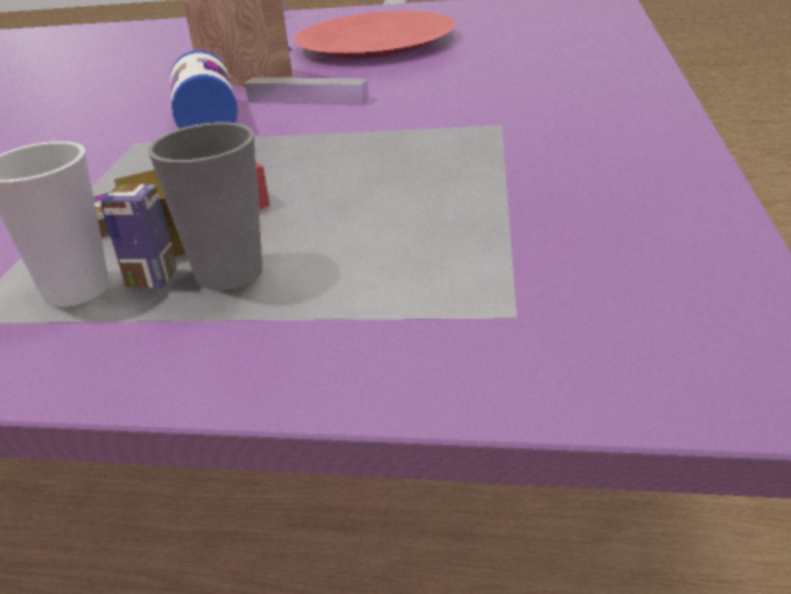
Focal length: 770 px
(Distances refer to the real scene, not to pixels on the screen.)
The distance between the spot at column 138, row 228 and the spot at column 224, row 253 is 63 millimeters.
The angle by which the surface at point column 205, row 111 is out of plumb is 0 deg.
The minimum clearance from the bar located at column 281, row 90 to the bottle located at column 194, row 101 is 18 millimeters.
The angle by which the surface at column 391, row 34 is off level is 2 deg.
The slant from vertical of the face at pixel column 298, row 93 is 0 deg.
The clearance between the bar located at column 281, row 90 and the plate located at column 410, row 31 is 119 millimeters.
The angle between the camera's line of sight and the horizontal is 32 deg.
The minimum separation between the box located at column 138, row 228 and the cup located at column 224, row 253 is 10 millimeters.
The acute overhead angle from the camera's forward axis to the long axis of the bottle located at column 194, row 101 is 13 deg.
